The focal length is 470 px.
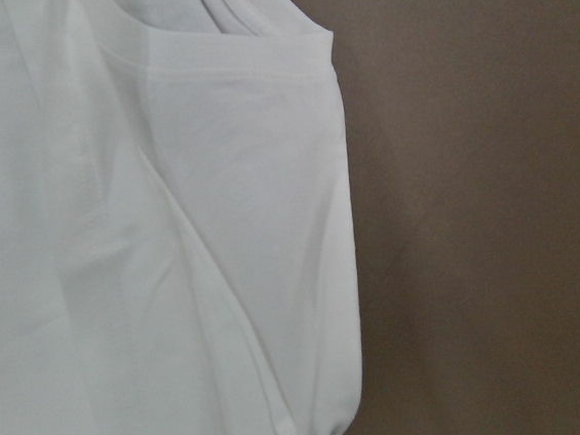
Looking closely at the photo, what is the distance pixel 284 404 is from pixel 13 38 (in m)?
0.225

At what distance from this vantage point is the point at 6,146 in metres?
0.234

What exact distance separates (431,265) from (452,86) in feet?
0.288

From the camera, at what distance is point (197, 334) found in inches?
8.36

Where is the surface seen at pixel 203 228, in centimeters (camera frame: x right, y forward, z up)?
(-4.1, 22.2, -0.5)

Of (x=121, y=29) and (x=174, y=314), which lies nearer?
(x=174, y=314)

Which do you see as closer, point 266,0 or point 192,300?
point 192,300

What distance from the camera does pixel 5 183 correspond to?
0.231 meters

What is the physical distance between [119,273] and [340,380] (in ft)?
0.376

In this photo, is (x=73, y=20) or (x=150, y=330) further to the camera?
(x=73, y=20)

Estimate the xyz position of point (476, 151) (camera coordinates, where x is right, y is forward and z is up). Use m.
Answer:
(0.089, 0.228, 0.032)

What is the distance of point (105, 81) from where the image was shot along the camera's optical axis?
0.776ft

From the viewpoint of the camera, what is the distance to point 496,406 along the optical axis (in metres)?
0.214

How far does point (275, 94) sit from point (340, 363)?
12.8cm

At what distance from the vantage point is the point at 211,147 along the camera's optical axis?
9.02 inches

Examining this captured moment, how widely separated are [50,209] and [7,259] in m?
0.031

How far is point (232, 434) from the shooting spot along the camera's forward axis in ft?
0.652

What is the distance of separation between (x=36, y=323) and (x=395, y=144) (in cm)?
19.0

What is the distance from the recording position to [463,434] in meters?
0.212

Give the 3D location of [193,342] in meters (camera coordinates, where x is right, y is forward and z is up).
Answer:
(-0.043, 0.213, -0.056)

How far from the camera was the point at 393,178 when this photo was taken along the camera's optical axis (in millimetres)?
227
